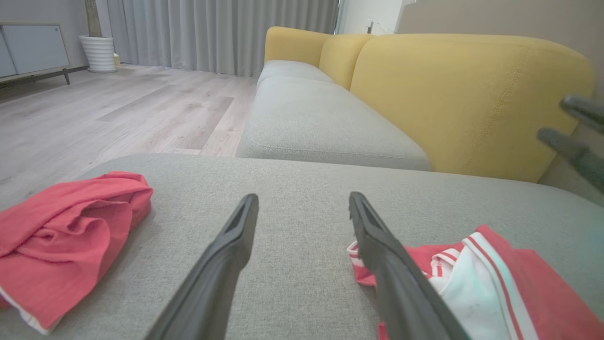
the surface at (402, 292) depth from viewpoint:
6.3 centimeters.
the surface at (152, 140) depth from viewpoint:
127.4 centimeters.
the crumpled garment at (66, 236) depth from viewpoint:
18.0 centimeters.
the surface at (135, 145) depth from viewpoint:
119.8 centimeters.
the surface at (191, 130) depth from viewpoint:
145.3 centimeters.
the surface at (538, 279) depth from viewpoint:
20.8 centimeters.
